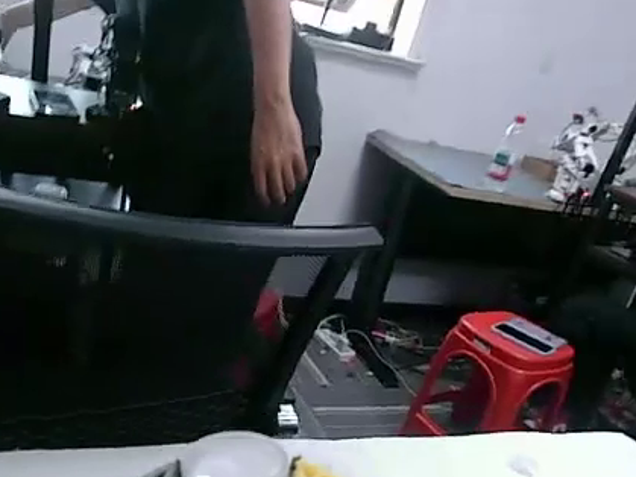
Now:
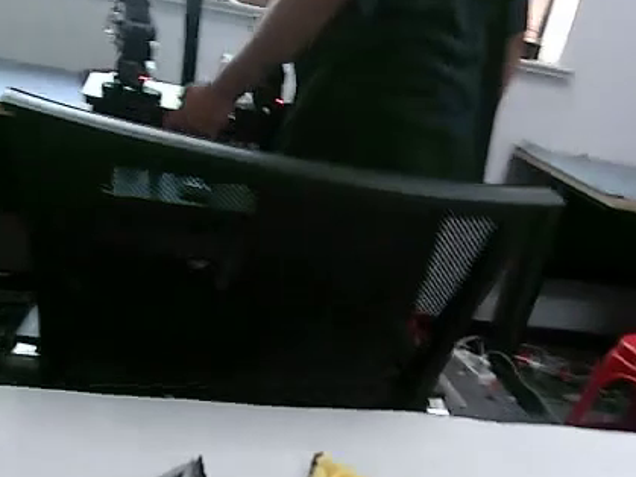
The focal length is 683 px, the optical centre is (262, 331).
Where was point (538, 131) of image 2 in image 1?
[390, 119]
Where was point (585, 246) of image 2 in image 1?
[432, 227]
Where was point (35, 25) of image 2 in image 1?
out of view
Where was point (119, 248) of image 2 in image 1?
out of view
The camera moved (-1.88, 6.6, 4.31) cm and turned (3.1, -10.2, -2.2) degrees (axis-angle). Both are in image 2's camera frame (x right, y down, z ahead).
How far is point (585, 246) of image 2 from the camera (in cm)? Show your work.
Match in image 1: (432, 227)
Lens distortion: small
With the camera's turn undone = (432, 227) rotated by (-3.1, 10.2, 2.2) degrees = (570, 269)
Disparity in y = 269 − 246 = 23 px
Pixels from centre = 269 − 331 = -62 px
Depth = (focal length × move down − pixels from centre × move ahead) / disparity = (683 × 6.6 − (-62) × 4.31) / 23 = (4507.8 − (-267.22)) / 23 = 4775.02 / 23 = 207.6 cm
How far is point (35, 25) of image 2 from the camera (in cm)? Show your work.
Match in image 1: out of view, so can't triangulate
Depth ≈ 182.4 cm
